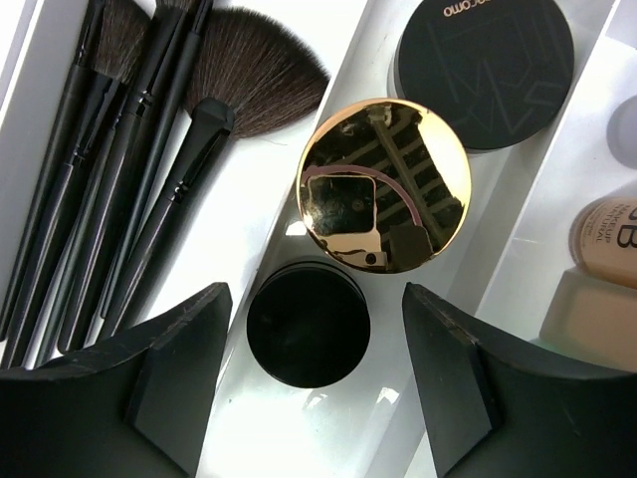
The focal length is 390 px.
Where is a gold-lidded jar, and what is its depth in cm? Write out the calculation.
Pixel: (385, 185)
Edge pixels: (362, 270), (405, 100)
Apparent size = √((405 − 362)² + (270 − 100)²) = 175 px
Actual size ≈ 5.4 cm
Depth = focal length × actual size ÷ apparent size = 390 × 5.4 ÷ 175 = 12.0 cm
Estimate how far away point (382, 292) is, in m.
0.170
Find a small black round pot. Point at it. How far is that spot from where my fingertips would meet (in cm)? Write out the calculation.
Where the fingertips would meet: pixel (315, 292), depth ≈ 14.9 cm
Small black round pot: pixel (308, 324), depth ≈ 14.0 cm
Ahead = object depth − fingertip depth = 14.0 − 14.9 = -0.9 cm
Right of the fingertips ≈ -0.3 cm
Down from the fingertips ≈ 1.0 cm
Total distance = √(ahead² + right² + down²) = √((-0.9)² + (-0.3)² + 1.0²) = 1.4 cm
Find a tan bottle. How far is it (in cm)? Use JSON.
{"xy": [601, 239], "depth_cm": 14.8}
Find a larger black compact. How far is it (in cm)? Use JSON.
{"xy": [485, 62], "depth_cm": 13.7}
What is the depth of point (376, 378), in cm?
17.3
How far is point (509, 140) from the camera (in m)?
0.139
